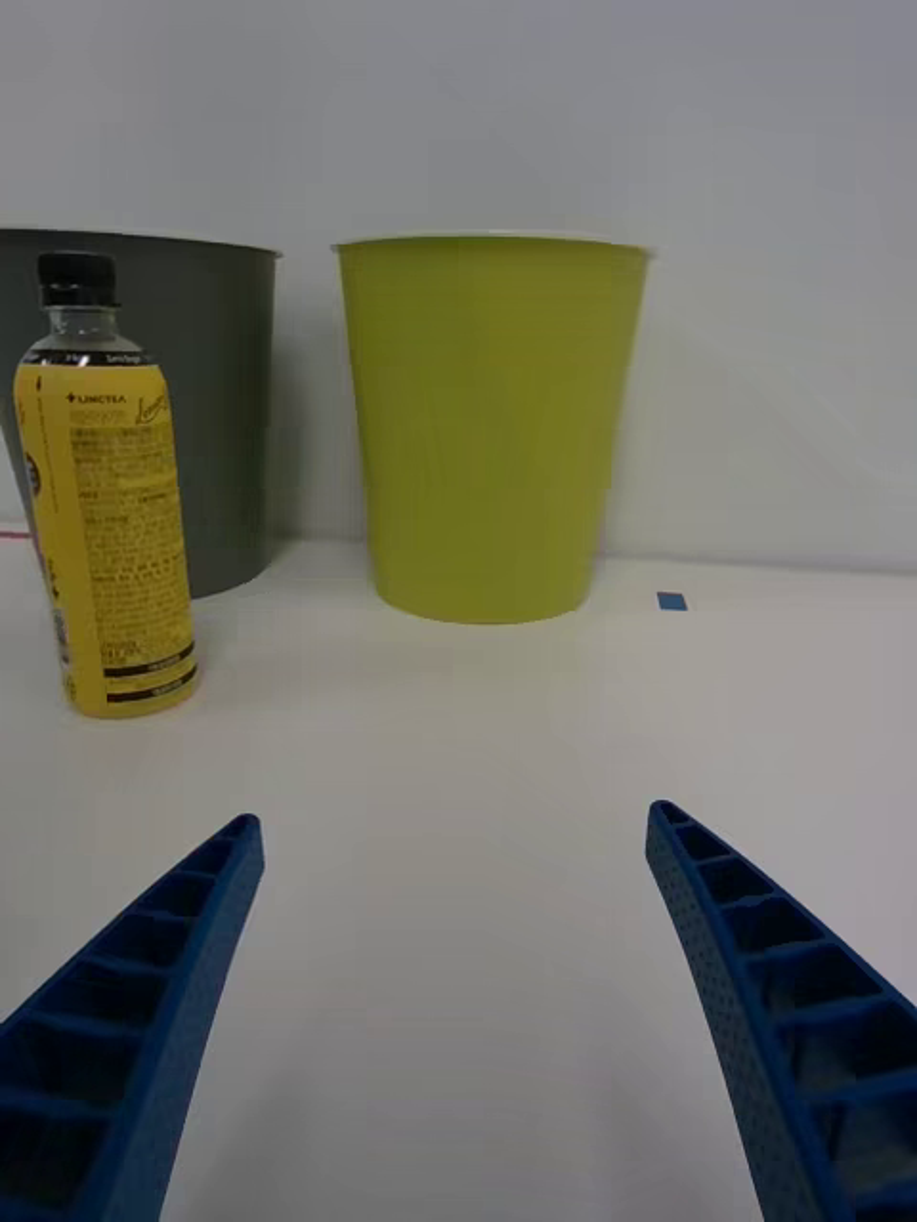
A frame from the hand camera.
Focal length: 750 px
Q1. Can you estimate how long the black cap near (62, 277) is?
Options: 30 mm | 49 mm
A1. 30 mm

